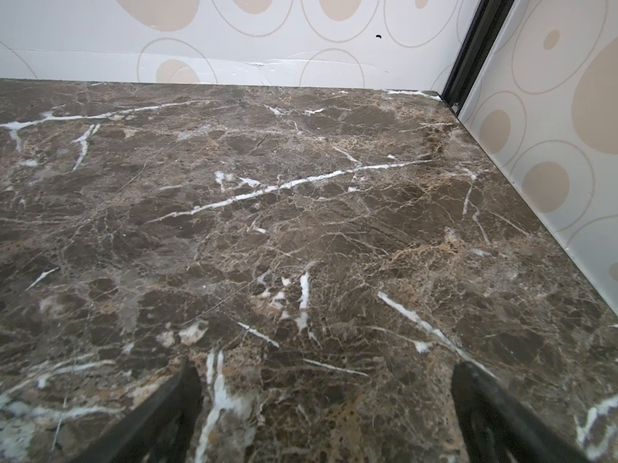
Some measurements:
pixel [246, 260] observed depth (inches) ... 8
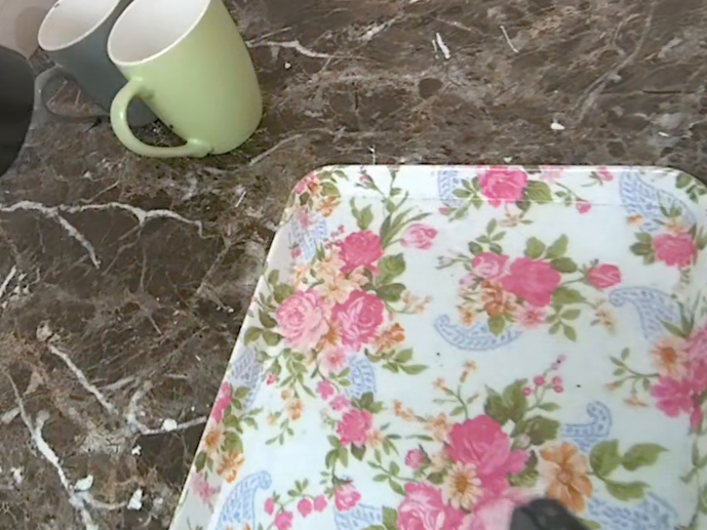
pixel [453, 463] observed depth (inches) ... 13
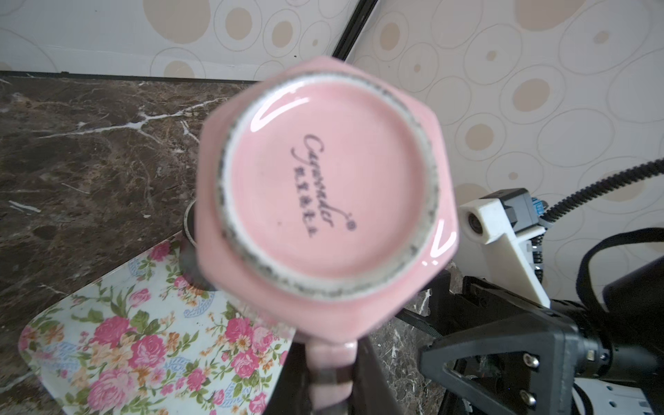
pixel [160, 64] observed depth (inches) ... 17
